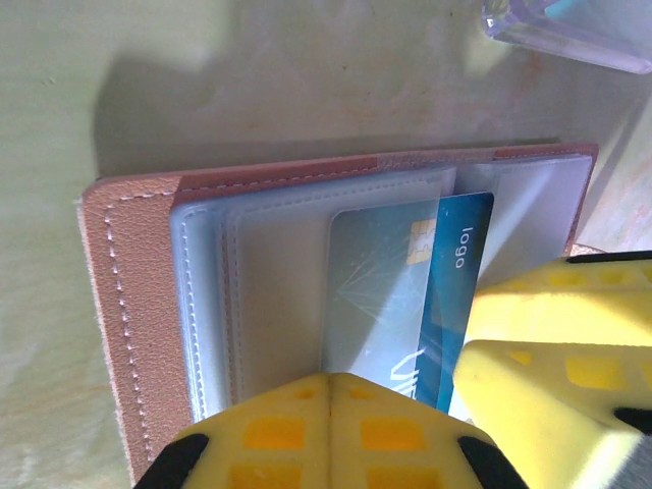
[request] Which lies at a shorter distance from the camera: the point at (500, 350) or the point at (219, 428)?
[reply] the point at (219, 428)
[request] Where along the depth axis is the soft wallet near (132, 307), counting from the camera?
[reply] approx. 0.069 metres
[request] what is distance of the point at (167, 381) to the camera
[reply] approx. 0.077 metres
